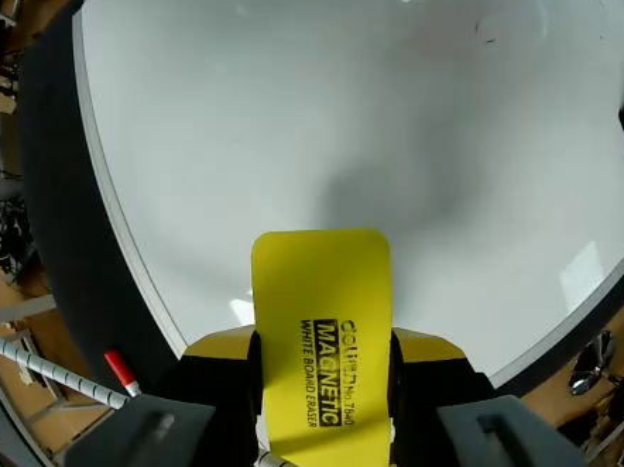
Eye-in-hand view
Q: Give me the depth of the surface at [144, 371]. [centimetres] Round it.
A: In camera coordinates, the surface at [144, 371] has a depth of 23 cm.
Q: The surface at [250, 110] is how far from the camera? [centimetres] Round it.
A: Along the camera's viewing axis, the surface at [250, 110] is 19 cm out.
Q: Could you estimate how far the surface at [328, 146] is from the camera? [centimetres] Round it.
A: The camera is separated from the surface at [328, 146] by 19 cm.
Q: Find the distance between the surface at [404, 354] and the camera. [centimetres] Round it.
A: Relative to the camera, the surface at [404, 354] sits at a depth of 8 cm.
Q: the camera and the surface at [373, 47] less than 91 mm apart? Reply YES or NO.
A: NO
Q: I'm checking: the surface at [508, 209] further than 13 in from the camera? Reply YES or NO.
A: NO
